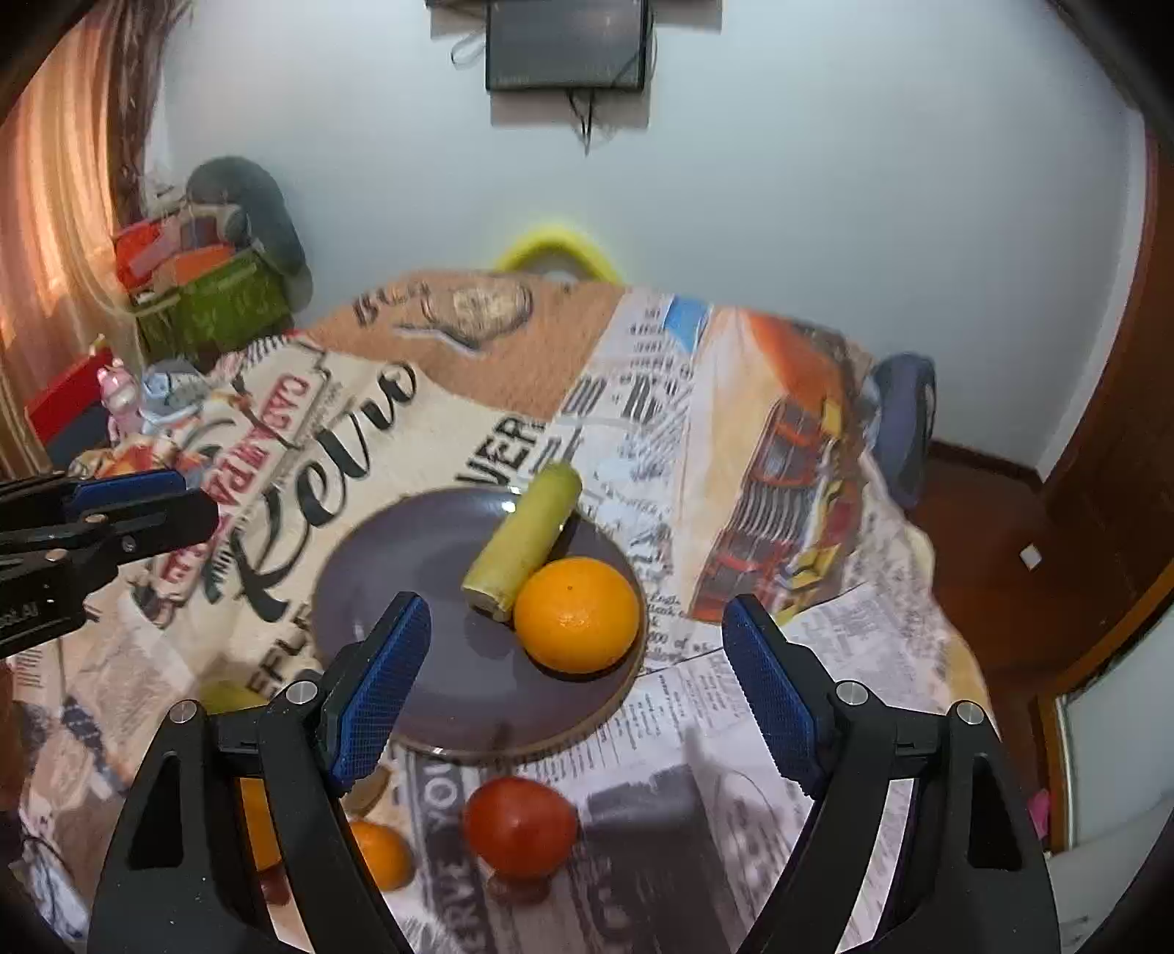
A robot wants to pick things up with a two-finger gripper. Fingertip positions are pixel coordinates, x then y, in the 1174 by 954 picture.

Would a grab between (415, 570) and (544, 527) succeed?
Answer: No

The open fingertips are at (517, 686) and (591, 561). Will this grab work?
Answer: Yes

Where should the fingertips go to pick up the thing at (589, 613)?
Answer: [[454, 575], [580, 548]]

